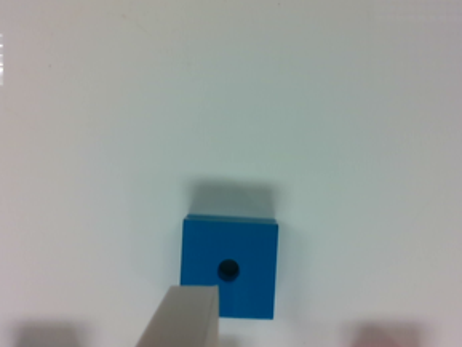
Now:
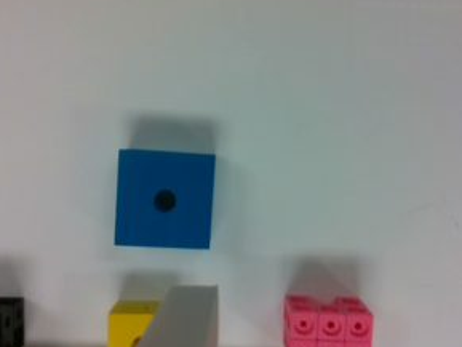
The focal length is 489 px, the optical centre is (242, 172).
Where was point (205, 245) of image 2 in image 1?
[269, 315]
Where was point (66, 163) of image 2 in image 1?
[127, 229]
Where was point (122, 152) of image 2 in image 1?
[185, 222]
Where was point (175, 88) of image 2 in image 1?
[235, 154]
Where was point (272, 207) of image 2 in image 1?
[332, 271]
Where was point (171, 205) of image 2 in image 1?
[235, 275]
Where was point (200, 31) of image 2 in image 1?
[261, 97]
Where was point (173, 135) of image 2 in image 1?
[233, 200]
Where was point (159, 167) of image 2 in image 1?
[222, 236]
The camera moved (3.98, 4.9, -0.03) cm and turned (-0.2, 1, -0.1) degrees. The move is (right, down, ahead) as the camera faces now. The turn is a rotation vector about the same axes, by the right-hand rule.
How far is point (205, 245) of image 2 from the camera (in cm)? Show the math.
In image 1: (269, 315)
Lens distortion: small
Corrected for the turn = (269, 315) rotated by (0.2, -1, 0.1) degrees = (260, 313)
Disparity in y = 313 - 245 = 68 px
Pixels from centre = 313 - 172 = 141 px
Depth = (focal length × move down - pixels from centre × move ahead) / disparity = (489 × 4.9 - 141 × (-0.03)) / 68 = (2396.1 - (-4.23)) / 68 = 2400.33 / 68 = 35.3 cm
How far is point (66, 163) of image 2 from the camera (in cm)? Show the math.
In image 1: (127, 229)
Lens distortion: small
Corrected for the turn = (127, 229) rotated by (0.2, -1, 0.1) degrees = (118, 227)
Disparity in y = 227 - 163 = 64 px
Pixels from centre = 227 - 172 = 55 px
Depth = (focal length × move down - pixels from centre × move ahead) / disparity = (489 × 4.9 - 55 × (-0.03)) / 64 = (2396.1 - (-1.65)) / 64 = 2397.75 / 64 = 37.5 cm
